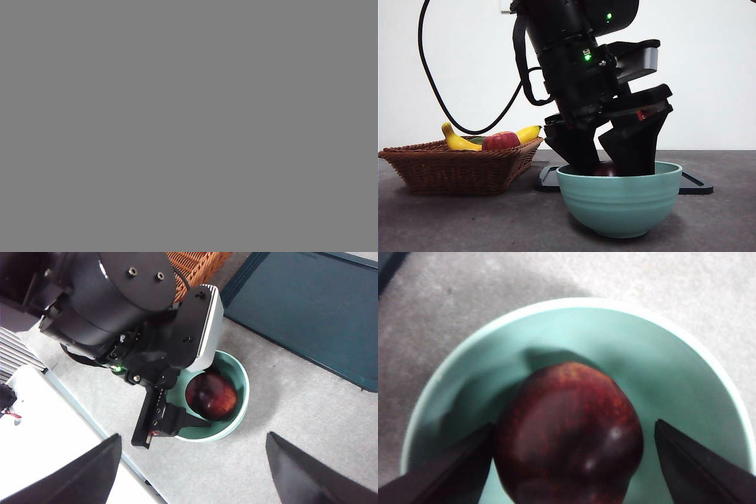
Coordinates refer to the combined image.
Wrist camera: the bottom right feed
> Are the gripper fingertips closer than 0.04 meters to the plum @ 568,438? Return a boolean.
true
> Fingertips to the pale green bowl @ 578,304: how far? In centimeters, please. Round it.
about 5 centimeters
